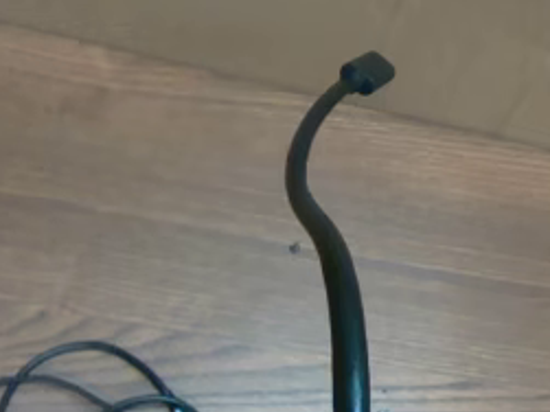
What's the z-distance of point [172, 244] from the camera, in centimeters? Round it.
about 57 centimeters

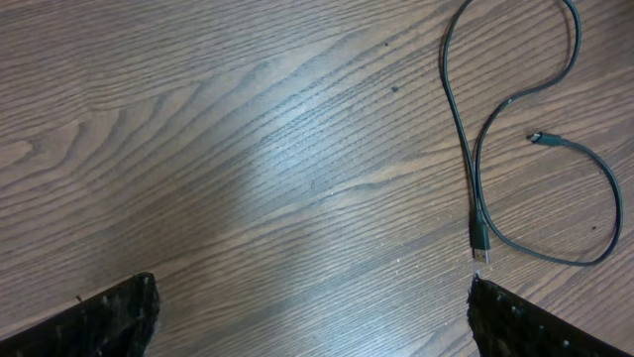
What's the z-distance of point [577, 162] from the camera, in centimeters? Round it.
about 33 centimeters

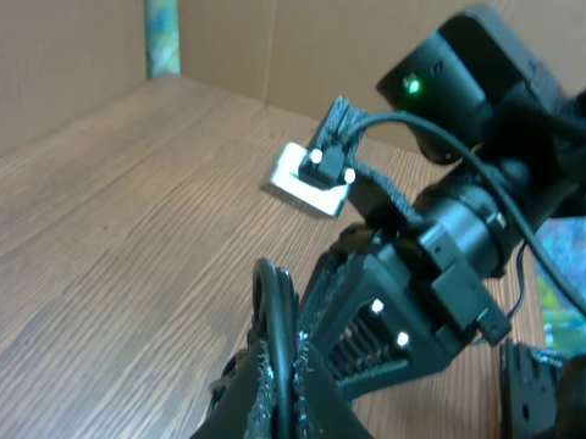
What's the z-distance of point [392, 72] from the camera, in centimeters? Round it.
about 23 centimeters

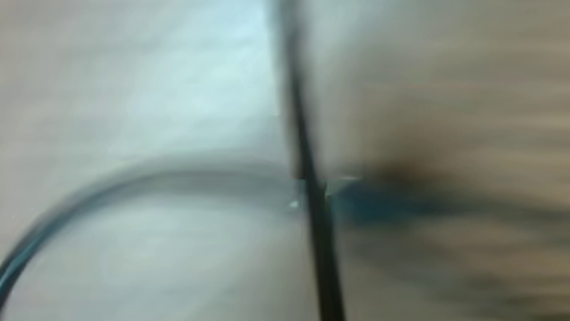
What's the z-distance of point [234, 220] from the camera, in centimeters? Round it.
about 18 centimeters

